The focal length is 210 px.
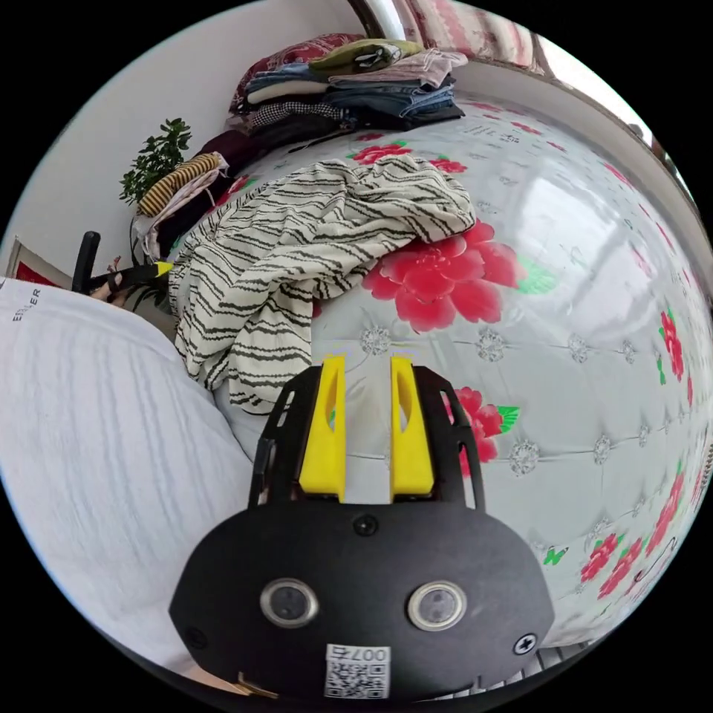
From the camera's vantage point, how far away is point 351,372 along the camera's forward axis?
247 millimetres

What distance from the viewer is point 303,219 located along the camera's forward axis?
0.345m

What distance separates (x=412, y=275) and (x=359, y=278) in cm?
7.3

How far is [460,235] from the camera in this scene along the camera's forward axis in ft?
0.895

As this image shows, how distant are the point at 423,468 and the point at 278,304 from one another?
0.966 feet

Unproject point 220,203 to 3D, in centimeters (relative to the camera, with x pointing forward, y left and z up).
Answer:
(58.5, 55.1, 64.2)

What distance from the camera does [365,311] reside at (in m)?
0.266

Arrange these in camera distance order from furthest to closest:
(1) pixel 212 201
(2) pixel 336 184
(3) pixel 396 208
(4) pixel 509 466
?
(1) pixel 212 201
(2) pixel 336 184
(3) pixel 396 208
(4) pixel 509 466

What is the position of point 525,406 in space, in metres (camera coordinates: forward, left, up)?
(0.192, -0.193, -0.050)

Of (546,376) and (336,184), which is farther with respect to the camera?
(336,184)

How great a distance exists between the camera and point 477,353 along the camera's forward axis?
8.72 inches

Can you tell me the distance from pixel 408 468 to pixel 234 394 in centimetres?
29.4

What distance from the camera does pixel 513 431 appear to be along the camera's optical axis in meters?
0.189

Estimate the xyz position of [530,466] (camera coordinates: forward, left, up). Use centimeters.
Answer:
(17.2, -19.7, -11.7)

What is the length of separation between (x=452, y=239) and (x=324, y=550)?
1.207 ft

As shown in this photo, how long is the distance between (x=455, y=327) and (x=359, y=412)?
0.152 meters

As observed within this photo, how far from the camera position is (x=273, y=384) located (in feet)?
0.866

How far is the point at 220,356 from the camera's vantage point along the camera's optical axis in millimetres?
297

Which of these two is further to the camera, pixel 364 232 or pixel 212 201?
pixel 212 201

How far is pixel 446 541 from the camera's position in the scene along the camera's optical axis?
38 mm

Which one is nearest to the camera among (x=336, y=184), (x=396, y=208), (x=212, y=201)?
(x=396, y=208)

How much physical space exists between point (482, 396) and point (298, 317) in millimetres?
254

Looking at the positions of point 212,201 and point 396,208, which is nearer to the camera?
point 396,208
